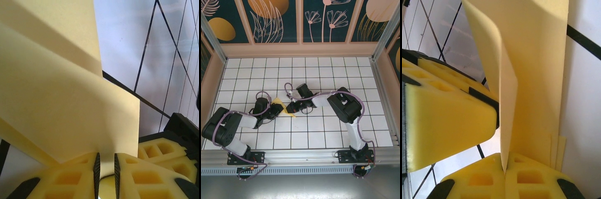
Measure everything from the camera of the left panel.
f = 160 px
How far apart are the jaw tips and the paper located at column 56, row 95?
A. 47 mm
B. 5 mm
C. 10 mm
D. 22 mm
A. 47 mm
